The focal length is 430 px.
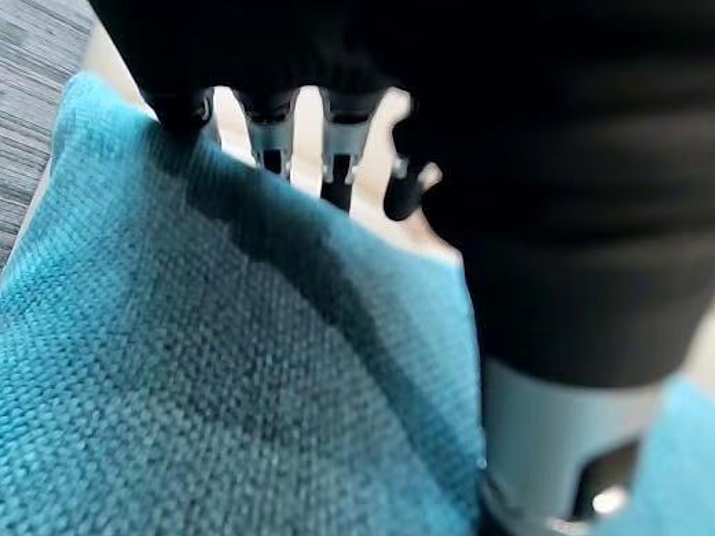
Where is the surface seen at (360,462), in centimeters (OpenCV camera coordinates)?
(0.1, 3.6, 7.9)

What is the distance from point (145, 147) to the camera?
0.115 m

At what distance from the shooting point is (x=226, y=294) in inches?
3.77

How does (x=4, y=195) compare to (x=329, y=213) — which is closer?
(x=329, y=213)

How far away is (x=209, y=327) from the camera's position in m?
0.089

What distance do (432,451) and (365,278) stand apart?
44mm

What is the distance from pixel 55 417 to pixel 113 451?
12mm

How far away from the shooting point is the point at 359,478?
77 millimetres

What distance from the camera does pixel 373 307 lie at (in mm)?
104

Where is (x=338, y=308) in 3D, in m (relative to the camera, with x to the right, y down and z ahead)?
(-0.004, 0.010, 0.101)

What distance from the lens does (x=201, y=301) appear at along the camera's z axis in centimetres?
9.3

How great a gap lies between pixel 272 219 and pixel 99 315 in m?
0.046

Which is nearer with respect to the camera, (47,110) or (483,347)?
(483,347)

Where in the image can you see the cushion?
(167,388)

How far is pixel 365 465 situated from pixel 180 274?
0.057 meters

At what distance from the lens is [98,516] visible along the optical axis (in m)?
0.060

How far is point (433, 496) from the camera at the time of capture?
0.078 metres

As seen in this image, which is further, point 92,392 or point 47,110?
point 47,110
